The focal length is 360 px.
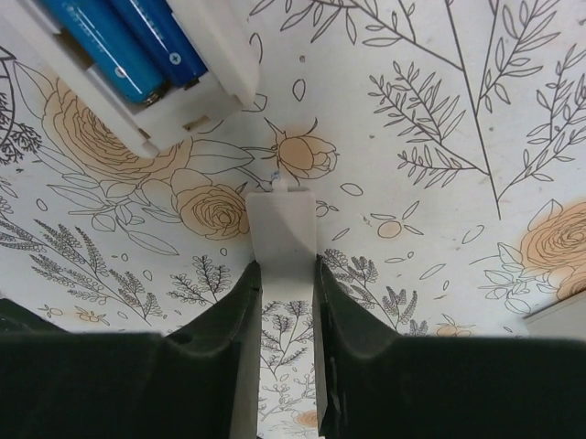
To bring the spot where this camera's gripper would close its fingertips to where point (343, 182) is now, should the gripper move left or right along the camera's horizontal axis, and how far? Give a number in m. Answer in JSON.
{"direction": "right", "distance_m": 0.018}

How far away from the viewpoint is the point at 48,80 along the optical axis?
95 mm

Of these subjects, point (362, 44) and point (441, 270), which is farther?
point (441, 270)

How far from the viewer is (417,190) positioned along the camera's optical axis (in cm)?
12.4

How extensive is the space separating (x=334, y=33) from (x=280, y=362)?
0.18 m

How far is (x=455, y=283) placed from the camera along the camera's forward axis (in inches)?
6.35

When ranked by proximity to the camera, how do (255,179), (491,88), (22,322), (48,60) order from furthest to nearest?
(22,322) > (255,179) > (491,88) > (48,60)

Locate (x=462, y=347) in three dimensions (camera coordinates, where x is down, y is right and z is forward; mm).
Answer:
(12, 16, 34)

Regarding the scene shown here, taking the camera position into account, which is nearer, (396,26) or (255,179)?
(396,26)

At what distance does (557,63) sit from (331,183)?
0.07 meters

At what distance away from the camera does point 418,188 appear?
0.12m

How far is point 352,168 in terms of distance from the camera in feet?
0.39

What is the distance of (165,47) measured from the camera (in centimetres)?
7.1

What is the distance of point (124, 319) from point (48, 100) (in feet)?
0.37

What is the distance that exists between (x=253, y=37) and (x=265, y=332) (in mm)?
143

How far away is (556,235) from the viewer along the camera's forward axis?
14.1cm

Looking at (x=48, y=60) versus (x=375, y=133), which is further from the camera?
(x=375, y=133)

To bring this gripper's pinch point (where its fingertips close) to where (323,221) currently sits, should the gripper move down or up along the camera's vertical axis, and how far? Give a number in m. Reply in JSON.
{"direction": "up", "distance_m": 0.020}

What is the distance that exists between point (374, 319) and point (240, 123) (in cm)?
6.6

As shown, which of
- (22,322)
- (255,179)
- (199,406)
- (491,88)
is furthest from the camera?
(22,322)

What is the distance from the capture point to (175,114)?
0.270ft

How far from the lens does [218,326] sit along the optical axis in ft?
0.27

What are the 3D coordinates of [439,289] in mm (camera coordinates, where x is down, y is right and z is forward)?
(30, 67, 164)

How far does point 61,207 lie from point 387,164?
113mm

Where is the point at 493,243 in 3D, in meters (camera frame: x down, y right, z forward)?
(0.008, 0.081, 0.144)

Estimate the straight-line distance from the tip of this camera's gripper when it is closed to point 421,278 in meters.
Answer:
0.06

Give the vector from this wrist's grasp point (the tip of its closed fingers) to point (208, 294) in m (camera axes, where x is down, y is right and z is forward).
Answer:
(0.013, -0.037, 0.014)
